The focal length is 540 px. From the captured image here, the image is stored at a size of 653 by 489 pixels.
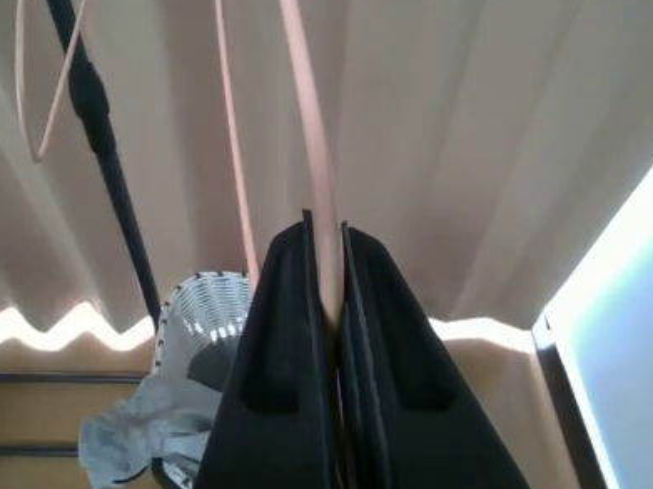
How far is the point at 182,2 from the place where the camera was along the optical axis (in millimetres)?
664

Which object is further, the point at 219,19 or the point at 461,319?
the point at 461,319

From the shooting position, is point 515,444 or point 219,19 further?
point 515,444

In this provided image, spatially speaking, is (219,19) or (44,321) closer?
(219,19)

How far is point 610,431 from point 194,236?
0.861 metres

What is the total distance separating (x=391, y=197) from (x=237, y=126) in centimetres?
33.9

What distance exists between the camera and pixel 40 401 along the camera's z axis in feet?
3.418

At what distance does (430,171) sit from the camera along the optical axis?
0.988 m

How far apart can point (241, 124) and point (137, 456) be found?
0.491 m

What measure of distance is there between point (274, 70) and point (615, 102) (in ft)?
1.725

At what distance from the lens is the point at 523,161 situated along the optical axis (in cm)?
95.1

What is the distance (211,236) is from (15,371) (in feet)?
1.696

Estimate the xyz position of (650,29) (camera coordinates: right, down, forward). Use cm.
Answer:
(43.8, -29.2, 77.5)

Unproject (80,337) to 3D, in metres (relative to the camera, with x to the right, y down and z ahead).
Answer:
(-0.533, 0.203, 1.129)

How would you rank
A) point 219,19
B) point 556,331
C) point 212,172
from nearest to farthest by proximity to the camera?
point 219,19, point 212,172, point 556,331

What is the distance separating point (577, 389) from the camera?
113.5 centimetres

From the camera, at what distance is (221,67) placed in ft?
2.428

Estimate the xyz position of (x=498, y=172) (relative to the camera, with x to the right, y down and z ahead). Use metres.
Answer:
(0.306, -0.127, 1.000)

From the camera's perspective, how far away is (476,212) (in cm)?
108.3

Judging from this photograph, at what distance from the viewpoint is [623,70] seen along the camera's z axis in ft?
2.717

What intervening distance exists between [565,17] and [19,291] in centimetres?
106.3

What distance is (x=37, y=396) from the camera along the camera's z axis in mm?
1046

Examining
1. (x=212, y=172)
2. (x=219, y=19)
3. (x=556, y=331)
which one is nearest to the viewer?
(x=219, y=19)
